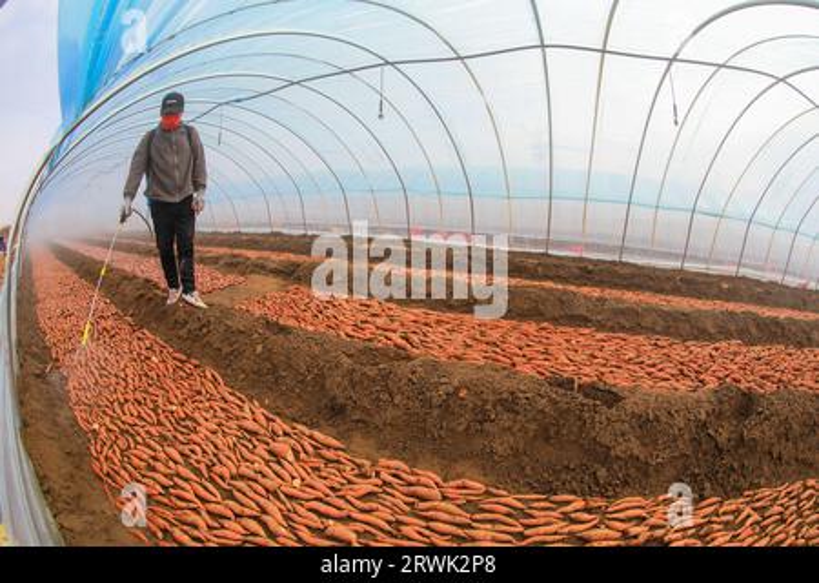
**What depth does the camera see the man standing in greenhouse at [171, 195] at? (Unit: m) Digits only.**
4.05

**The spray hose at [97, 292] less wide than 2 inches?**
Yes

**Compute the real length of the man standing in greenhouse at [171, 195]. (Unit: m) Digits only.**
1.62

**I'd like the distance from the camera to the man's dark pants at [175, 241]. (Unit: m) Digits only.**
4.37

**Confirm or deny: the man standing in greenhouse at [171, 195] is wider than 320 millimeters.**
Yes

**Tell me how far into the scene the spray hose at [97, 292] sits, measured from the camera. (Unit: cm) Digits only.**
466

